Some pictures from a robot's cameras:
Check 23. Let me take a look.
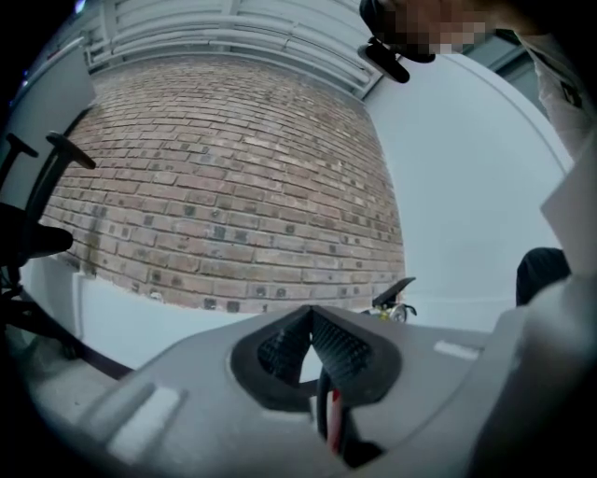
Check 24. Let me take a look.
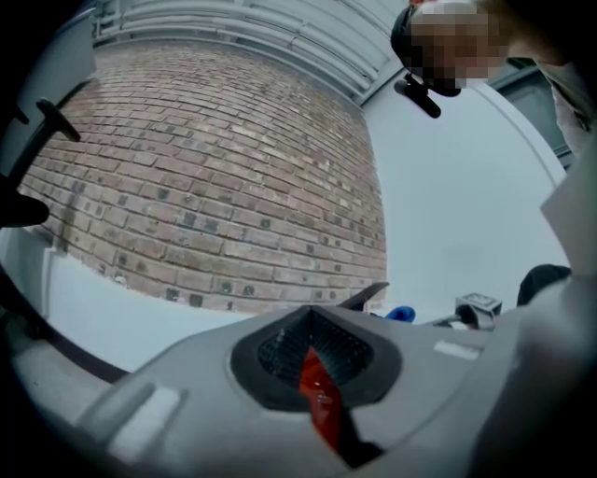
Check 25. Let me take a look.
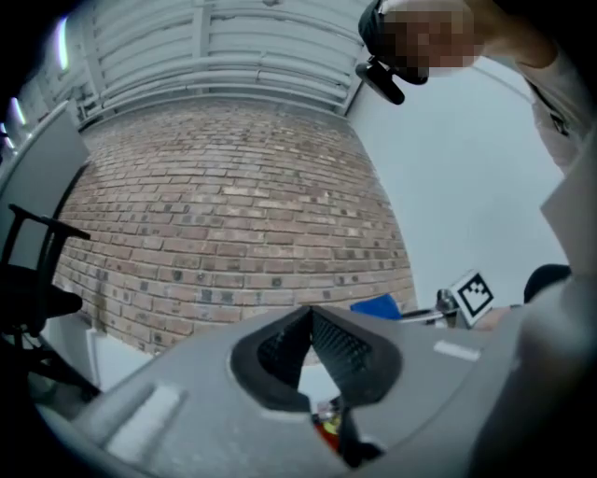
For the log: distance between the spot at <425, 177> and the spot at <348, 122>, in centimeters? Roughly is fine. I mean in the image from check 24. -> ~82 cm
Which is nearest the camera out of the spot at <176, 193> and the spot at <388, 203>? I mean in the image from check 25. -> Looks like the spot at <176, 193>.
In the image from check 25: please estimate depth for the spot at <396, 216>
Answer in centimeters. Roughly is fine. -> 84 cm from the camera.
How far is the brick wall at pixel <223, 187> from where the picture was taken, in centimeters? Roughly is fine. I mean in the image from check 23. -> I'd say 47 cm.
